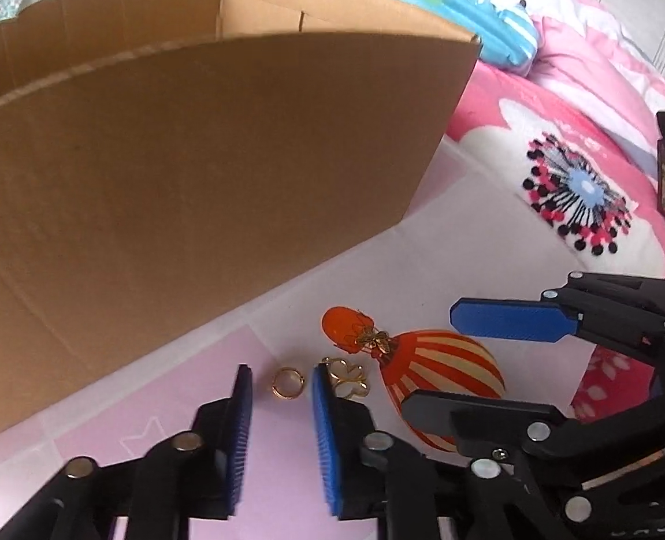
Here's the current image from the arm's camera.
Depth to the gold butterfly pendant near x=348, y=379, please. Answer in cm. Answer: I'd estimate 14 cm.
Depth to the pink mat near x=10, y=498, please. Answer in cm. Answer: I'd estimate 7 cm.
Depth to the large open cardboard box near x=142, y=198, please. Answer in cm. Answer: I'd estimate 7 cm.
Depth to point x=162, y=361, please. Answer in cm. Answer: I'd estimate 13 cm.
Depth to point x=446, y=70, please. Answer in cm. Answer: I'd estimate 12 cm.
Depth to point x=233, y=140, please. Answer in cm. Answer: I'd estimate 8 cm.
